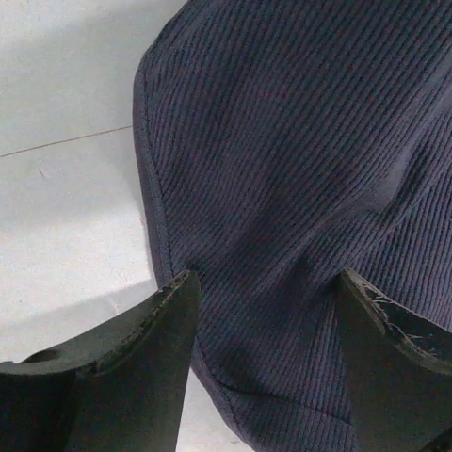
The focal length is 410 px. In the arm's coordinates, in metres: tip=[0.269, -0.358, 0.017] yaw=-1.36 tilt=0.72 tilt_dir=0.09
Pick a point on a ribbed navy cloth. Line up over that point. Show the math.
Ribbed navy cloth: pixel (326, 110)
Going straight down, the gripper lands at: (265, 278)
Gap right in the image ≈ 0.014 m
Gap up in the image ≈ 0.055 m
Image right, in the arm's axes = (cos(yaw), sin(yaw)) = (cos(-1.36), sin(-1.36)) = (0.209, -0.978)
Image up, in the arm's axes = (-sin(yaw), cos(yaw)) = (0.978, 0.209)
Move = gap right · image right + gap up · image up = 0.014 · (0.209, -0.978) + 0.055 · (0.978, 0.209) = (0.057, -0.002) m
New position = tip + move = (0.269, -0.358) + (0.057, -0.002) = (0.326, -0.360) m
Length of the move = √(0.057² + (-0.002)²) = 0.057 m
Lined up before the move (within 0.02 m)? 0.057 ≥ 0.02, so no
